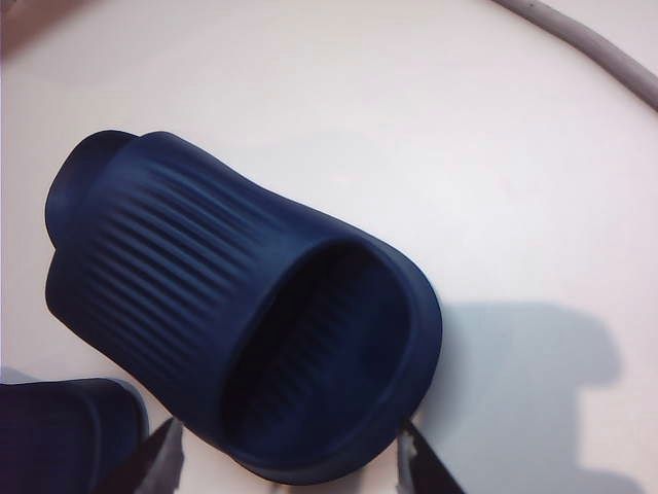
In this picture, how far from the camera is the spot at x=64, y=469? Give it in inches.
9 in, roughly.

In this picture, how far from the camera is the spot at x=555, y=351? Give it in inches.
6 in, roughly.

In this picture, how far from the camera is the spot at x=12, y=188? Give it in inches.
16 in, roughly.

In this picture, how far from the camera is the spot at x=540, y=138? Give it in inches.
7 in, roughly.

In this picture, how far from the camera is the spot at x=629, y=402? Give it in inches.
6 in, roughly.

